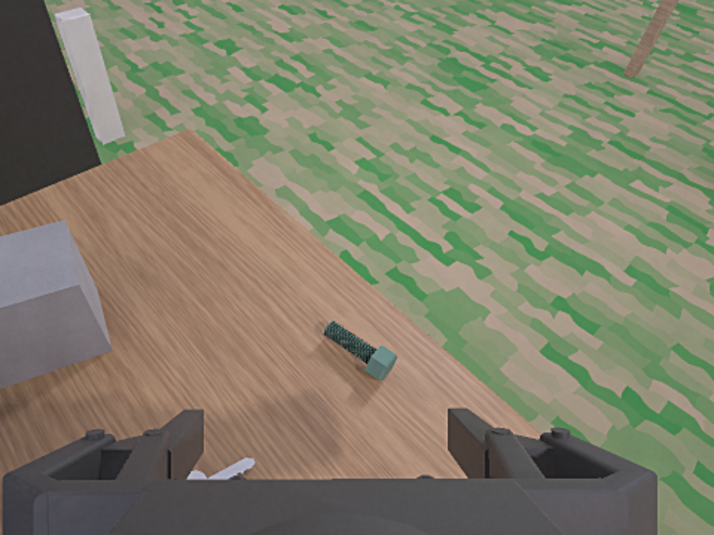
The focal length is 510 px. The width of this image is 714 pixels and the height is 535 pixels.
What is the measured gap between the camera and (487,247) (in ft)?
5.24

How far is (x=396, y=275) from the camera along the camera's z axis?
1.49 metres

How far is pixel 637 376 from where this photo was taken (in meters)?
1.35

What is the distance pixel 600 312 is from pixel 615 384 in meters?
0.22

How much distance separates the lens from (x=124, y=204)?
1.106 feet

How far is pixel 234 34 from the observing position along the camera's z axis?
235.3 centimetres

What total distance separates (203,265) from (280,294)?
53 millimetres

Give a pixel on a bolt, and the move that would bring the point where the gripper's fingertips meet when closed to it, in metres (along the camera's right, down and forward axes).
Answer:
(362, 351), offset (0.012, -0.008, 0.106)

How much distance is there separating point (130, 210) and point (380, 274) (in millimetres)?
1172

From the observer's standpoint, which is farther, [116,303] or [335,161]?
[335,161]

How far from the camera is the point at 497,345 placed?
1365mm

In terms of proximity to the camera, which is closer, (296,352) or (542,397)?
(296,352)

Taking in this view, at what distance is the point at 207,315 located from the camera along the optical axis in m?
0.29

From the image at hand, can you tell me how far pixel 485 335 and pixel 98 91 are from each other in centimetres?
142.3

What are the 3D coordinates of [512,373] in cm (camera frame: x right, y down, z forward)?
(38.4, 26.5, 131.4)

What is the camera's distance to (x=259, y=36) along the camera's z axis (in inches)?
92.98

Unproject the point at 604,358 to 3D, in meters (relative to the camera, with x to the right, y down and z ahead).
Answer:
(0.631, 0.235, 1.371)
